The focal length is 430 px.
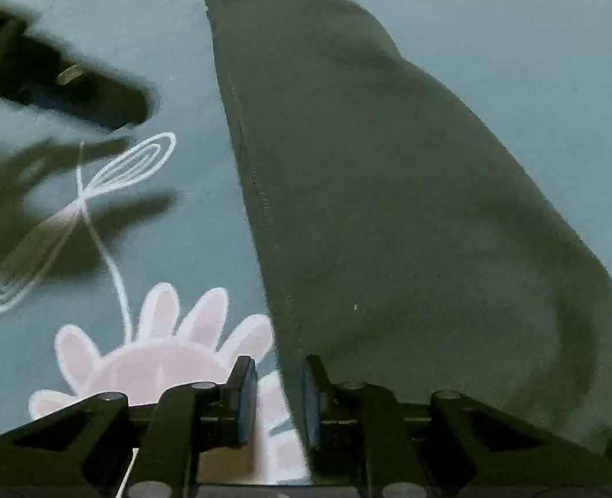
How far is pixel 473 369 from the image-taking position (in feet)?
0.490

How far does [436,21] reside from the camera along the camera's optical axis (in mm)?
311

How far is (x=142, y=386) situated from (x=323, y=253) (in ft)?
0.340

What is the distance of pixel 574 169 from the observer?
218mm

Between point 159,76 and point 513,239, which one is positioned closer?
point 513,239

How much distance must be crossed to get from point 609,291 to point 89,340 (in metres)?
0.255

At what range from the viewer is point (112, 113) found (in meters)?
0.163

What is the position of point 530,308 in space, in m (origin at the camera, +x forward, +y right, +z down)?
(0.159, 0.093, 0.023)

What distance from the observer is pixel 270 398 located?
16.2cm

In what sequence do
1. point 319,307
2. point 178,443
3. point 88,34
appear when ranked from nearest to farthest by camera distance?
point 178,443 → point 319,307 → point 88,34

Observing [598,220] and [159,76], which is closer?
[598,220]

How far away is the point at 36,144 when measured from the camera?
0.969 ft

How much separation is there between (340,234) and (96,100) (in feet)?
0.391

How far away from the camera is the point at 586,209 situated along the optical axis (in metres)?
0.203

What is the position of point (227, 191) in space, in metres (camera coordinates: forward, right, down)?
(0.232, -0.043, -0.032)

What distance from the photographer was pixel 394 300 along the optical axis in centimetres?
16.6

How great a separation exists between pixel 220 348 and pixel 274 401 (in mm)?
41

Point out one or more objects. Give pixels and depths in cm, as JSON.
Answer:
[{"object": "teal flowered bed sheet", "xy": [553, 45], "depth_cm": 28.5}, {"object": "dark green garment", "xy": [380, 194], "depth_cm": 19.9}]
